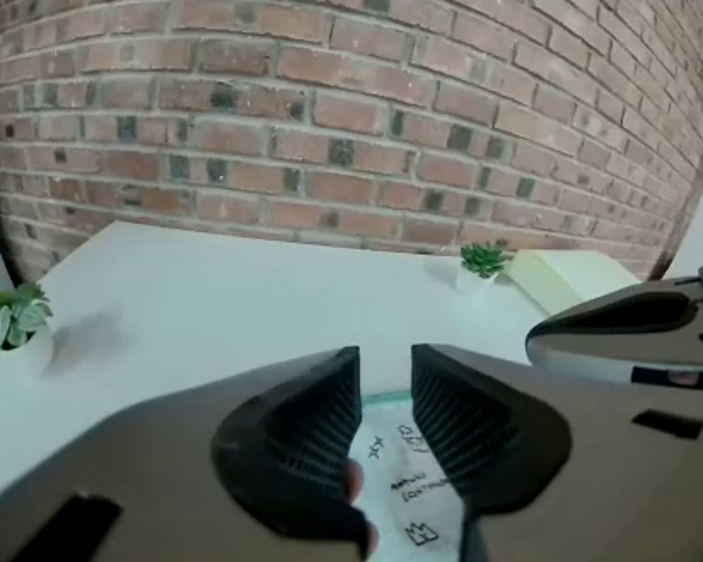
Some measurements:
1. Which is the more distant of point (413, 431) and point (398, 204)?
Point (398, 204)
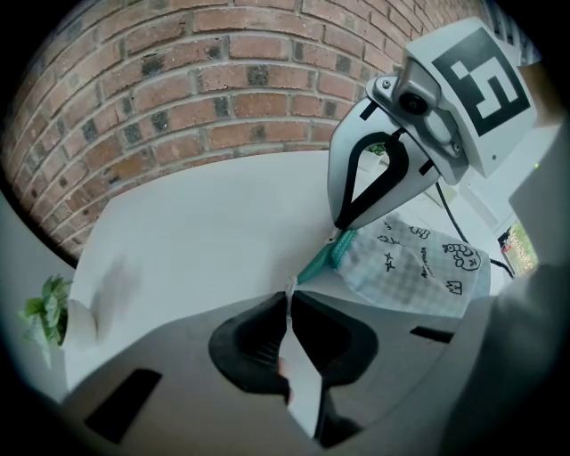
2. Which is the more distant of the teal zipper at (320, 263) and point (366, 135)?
The teal zipper at (320, 263)
